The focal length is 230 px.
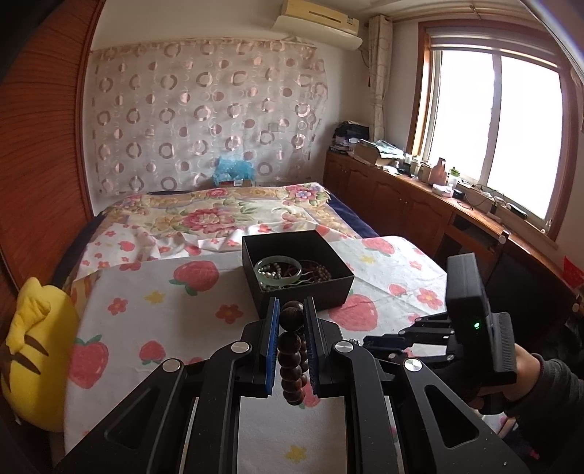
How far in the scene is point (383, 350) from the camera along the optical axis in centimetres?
20.9

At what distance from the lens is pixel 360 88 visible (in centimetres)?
192.7

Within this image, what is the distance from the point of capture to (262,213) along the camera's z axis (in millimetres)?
1203

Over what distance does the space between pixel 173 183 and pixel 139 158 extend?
1.407 feet

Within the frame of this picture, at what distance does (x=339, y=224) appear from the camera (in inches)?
46.99

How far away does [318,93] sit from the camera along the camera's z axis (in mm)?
1833

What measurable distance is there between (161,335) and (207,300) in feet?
0.281

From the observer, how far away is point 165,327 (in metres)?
0.244

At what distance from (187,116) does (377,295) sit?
2011 mm

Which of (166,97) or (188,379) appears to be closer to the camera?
(188,379)

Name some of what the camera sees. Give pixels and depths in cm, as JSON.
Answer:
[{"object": "open black square cardboard box", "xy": [297, 271], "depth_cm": 32.6}]

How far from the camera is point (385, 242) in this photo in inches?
19.68

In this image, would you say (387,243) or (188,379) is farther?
(387,243)

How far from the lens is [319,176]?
2.367 meters

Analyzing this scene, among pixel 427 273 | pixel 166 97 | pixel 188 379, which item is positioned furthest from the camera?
pixel 166 97

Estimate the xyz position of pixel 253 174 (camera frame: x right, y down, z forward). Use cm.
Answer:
(-35.9, -69.9, 203.8)

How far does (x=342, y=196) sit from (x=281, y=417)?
214.4cm

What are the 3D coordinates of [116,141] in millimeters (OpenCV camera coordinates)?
(-1552, -946, 1362)
